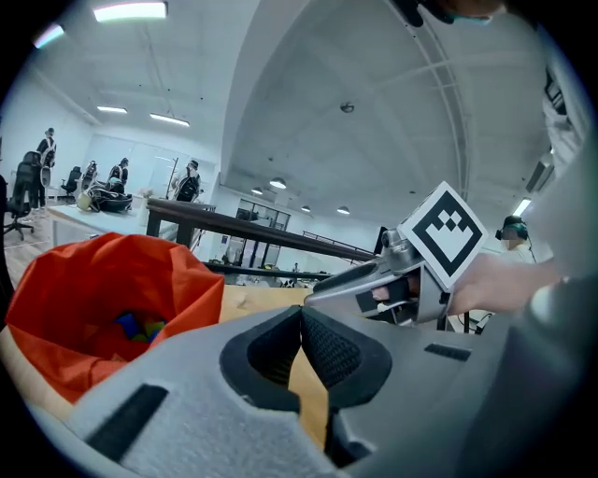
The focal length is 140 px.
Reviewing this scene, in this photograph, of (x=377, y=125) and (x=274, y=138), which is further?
(x=274, y=138)

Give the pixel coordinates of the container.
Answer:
(102,289)

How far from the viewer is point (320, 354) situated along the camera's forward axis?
74mm

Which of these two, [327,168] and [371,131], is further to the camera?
[327,168]

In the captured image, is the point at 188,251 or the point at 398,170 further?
the point at 398,170

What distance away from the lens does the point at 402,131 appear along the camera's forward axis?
6.634 ft

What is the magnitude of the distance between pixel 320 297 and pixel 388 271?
75 millimetres

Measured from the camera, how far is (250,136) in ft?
11.696

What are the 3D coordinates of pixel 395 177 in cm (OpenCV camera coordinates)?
(299.5, -180.3, 363.2)

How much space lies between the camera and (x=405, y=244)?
115 mm

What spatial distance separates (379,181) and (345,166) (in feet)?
4.275

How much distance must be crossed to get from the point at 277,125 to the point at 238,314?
13.046 ft

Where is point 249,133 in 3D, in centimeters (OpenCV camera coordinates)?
(-137.6, -298.0, 340.0)

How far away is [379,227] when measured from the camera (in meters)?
5.511

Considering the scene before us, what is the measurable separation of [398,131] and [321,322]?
3.561m

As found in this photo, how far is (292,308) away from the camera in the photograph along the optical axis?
102 mm

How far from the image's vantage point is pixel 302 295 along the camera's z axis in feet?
2.141

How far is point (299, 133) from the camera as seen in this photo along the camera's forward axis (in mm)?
3129
